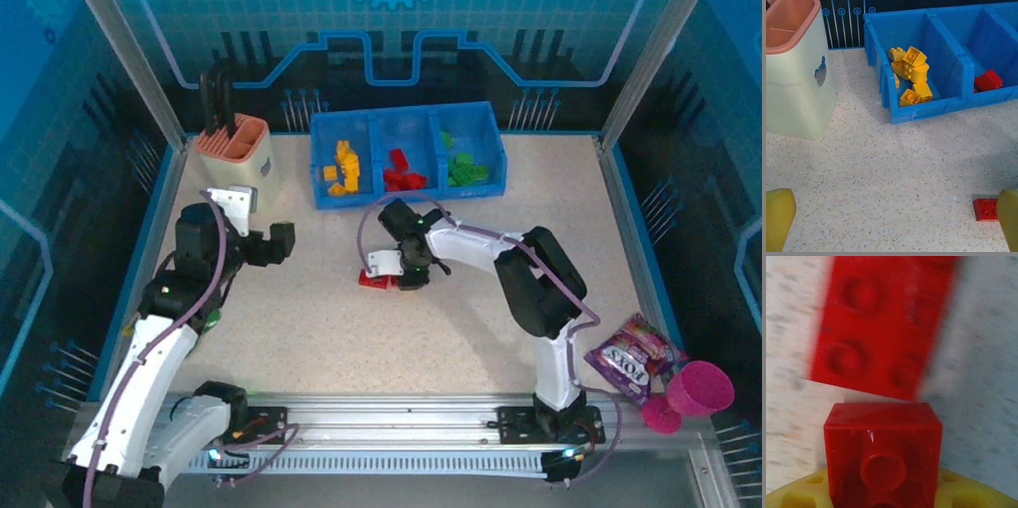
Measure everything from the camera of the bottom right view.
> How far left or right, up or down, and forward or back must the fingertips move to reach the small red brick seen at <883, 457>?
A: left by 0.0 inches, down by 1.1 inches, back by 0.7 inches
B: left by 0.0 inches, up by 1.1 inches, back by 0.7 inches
B
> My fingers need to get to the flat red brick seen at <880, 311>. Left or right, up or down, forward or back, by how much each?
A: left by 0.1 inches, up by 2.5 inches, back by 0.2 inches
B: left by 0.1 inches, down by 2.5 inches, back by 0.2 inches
A
